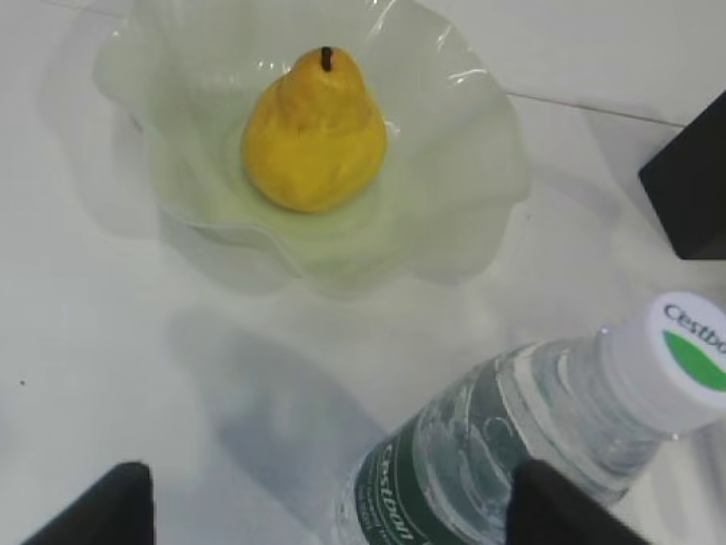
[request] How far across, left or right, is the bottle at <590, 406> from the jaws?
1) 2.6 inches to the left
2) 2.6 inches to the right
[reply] 2
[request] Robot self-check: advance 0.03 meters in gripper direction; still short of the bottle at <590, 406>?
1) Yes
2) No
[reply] 1
